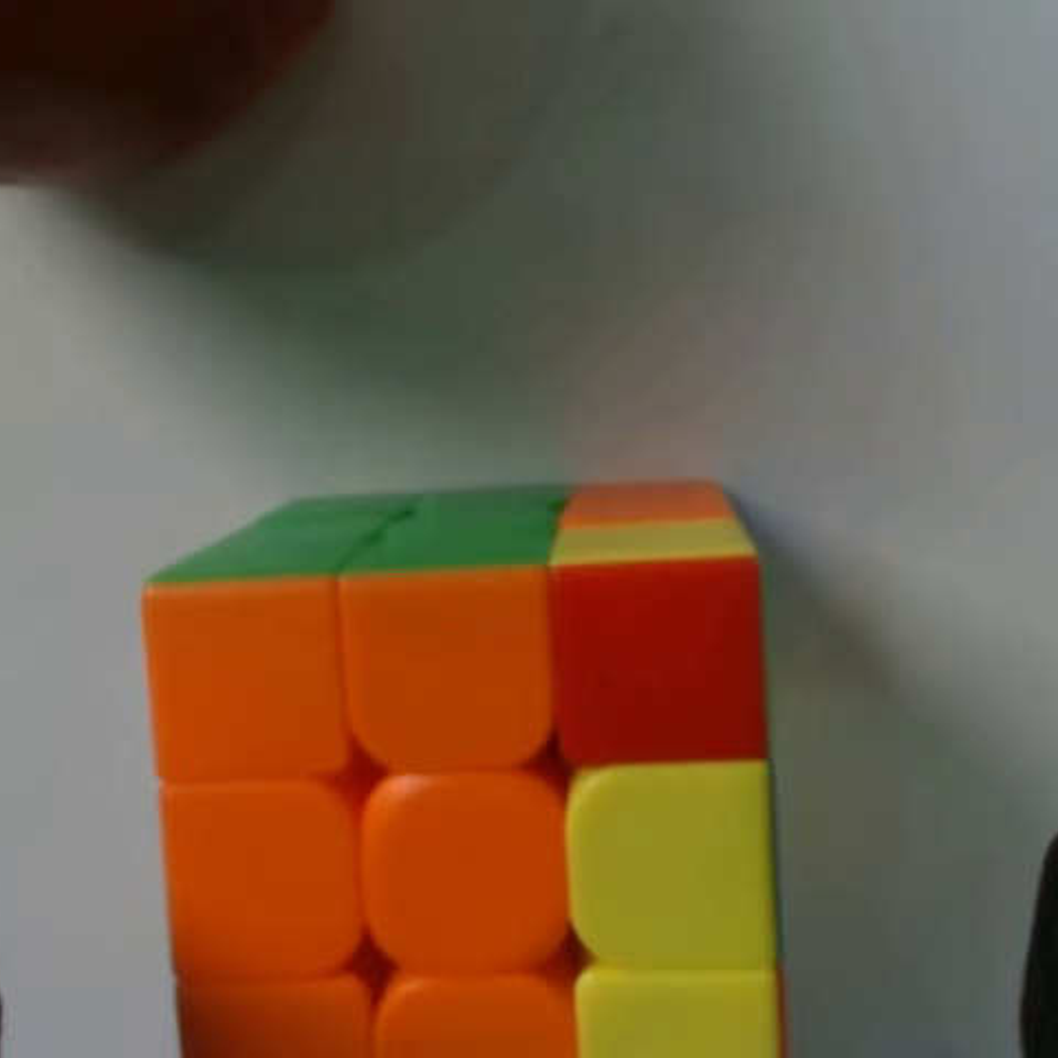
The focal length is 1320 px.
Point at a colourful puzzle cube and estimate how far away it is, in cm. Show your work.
Location: (463, 770)
Opposite edges: (161, 794), (766, 766)
Size in pixels = sqrt((766 - 161)**2 + (794 - 766)**2) = 606 px
Real size ~ 5.3 cm
Depth = focal length * real size / size in pixels = 1320 * 5.3 / 606 = 11.5 cm
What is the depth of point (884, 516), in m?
0.16
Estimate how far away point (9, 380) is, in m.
0.17
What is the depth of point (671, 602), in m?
0.11
